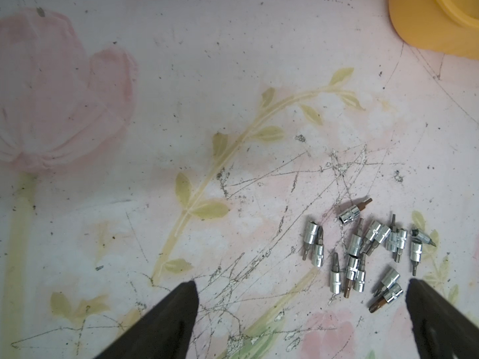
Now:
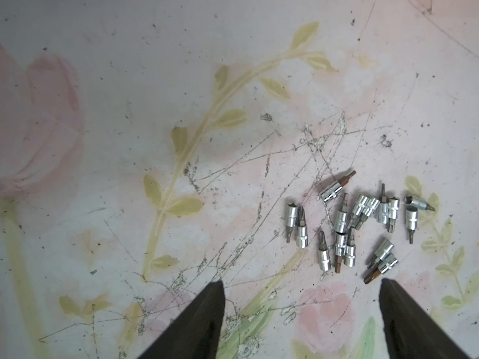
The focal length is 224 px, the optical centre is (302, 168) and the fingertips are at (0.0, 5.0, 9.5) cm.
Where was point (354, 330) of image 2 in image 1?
out of view
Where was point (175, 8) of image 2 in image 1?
[239, 33]
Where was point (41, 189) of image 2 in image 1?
[69, 170]
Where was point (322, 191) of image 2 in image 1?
[342, 213]
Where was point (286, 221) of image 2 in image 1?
[305, 238]
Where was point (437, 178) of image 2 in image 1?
[438, 216]
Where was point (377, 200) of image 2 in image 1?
[389, 229]
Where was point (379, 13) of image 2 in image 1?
[401, 71]
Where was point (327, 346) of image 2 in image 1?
out of view
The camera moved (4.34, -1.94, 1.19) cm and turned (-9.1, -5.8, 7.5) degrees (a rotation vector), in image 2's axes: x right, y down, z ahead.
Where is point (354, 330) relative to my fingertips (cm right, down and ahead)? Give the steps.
Match in image 1: out of view, so can't triangulate
Estimated depth ~ 23.0 cm
Right of the camera ~ 5.5 cm
Down from the camera ~ 15.7 cm
Offset = (right, down, depth) - fingertips = (5.5, 15.7, 23.0) - (0.0, 5.0, 9.5) = (5.5, 10.7, 13.5) cm
Between the fingers? no
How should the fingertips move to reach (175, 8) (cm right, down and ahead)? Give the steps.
Match in image 1: (239, 33)
Lens distortion: small
Without the rotation = (239, 33) rotated by (9.1, 5.8, -7.5) degrees = (236, -7)
Shift in x = 236 - 175 = 61 px
Pixels from centre = 236 - 302 = -66 px
Depth = (focal length * move right - pixels from centre * move ahead) / shift = (224 * 4.34 - (-66) * 1.19) / 61 = (972.16 - (-78.54)) / 61 = 1050.7 / 61 = 17.2 cm
Right of the camera ~ -9.7 cm
Down from the camera ~ -11.6 cm
Offset = (right, down, depth) - fingertips = (-9.7, -11.6, 17.2) - (0.0, 5.0, 9.5) = (-9.7, -16.6, 7.7) cm
Between the fingers? no
